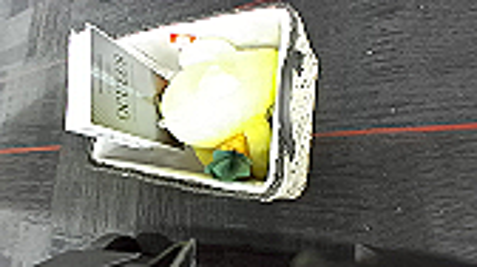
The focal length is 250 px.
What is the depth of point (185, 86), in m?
0.397
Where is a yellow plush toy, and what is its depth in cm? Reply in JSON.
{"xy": [220, 95], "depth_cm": 37.0}
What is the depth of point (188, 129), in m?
0.411
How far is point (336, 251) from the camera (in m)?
0.422
